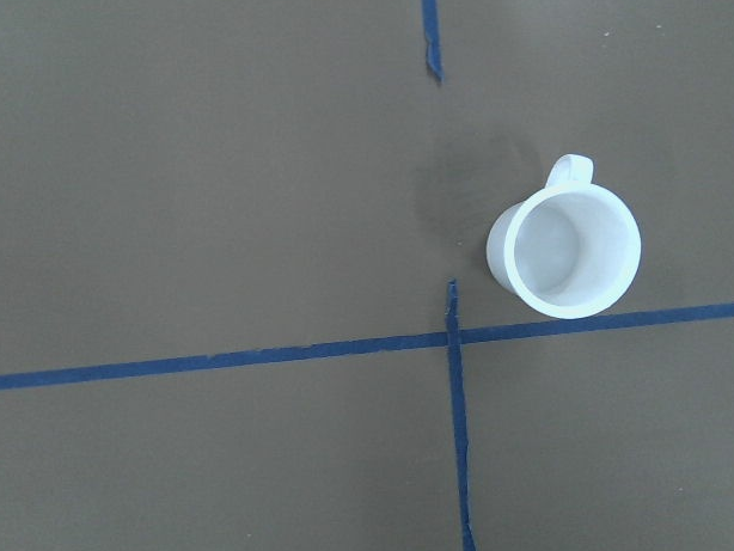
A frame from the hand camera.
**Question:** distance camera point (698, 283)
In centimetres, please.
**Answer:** 38.5 cm.

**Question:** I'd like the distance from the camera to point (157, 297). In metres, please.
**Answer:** 0.379 m.

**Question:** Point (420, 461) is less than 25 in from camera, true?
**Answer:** Yes.

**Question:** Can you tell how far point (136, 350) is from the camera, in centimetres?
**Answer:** 38.1 cm.

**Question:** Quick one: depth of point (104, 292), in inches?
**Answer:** 14.9 in.

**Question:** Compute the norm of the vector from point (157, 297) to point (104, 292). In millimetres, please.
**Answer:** 36 mm.

